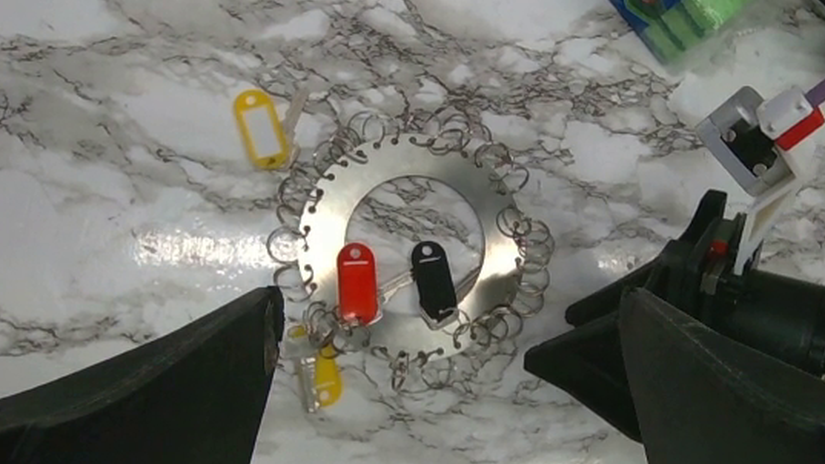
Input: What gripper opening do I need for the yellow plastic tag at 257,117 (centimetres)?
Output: Roughly 2.4cm
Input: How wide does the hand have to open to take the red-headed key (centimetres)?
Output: Roughly 2.2cm
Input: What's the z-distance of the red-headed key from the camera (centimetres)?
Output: Roughly 35.3cm
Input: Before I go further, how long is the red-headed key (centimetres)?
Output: Roughly 4.6cm
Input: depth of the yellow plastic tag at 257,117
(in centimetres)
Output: Roughly 35.5cm
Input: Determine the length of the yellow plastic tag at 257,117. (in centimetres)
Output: Roughly 4.9cm
